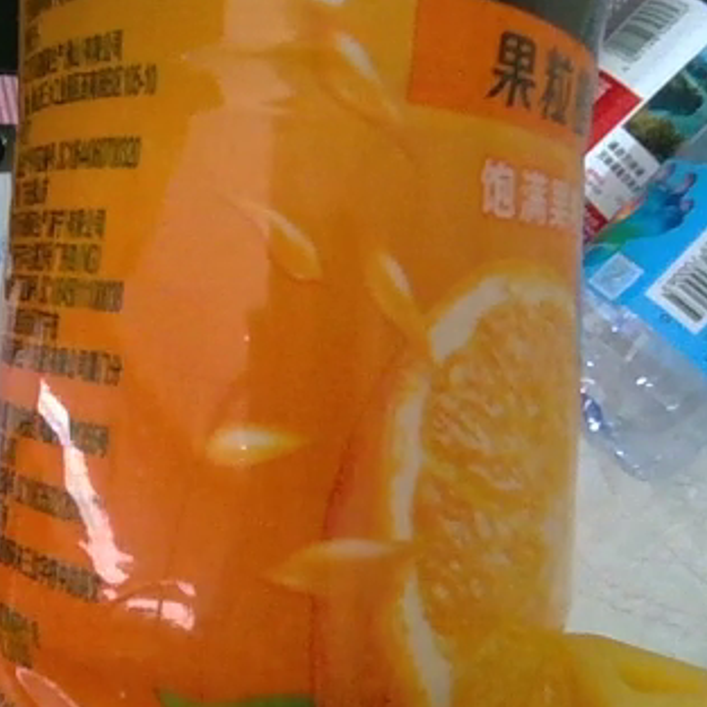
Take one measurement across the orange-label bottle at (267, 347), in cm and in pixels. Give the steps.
True size ≈ 4.8 cm
Opposite edges: (1, 332), (576, 365)
Apparent size = √((576 − 1)² + (365 − 332)²) = 576 px
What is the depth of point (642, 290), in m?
0.26
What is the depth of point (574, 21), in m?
0.07
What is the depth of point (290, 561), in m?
0.06
